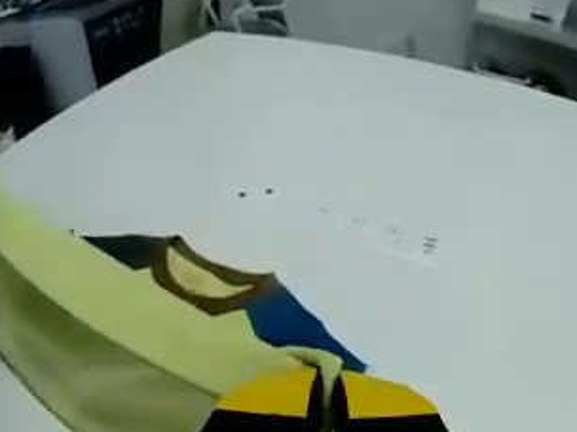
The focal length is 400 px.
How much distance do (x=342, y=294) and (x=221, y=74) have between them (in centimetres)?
58.9

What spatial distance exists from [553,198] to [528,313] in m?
0.22

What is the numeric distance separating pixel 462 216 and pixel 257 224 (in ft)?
0.79

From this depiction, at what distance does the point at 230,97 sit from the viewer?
0.70 meters

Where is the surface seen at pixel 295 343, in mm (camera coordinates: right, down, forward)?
(5, 109, 327)

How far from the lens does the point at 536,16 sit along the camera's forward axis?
156.0 centimetres

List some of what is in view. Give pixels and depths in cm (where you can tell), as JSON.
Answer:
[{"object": "table", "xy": [536, 264], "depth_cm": 38.4}, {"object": "curved neckline", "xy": [204, 273], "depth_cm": 38.4}, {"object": "garment", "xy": [88, 328]}]

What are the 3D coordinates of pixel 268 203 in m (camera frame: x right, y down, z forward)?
(-0.023, -0.014, 0.475)

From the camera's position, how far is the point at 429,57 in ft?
7.63

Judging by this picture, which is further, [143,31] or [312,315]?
[143,31]

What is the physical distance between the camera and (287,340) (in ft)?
1.08

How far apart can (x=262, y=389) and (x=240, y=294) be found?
0.27m

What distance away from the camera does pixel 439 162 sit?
53.6 centimetres

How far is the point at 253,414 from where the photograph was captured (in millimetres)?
88

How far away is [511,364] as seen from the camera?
11.79 inches

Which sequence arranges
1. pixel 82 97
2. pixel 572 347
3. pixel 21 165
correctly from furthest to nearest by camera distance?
pixel 82 97 → pixel 21 165 → pixel 572 347

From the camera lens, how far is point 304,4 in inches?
95.45

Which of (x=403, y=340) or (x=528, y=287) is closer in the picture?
(x=403, y=340)
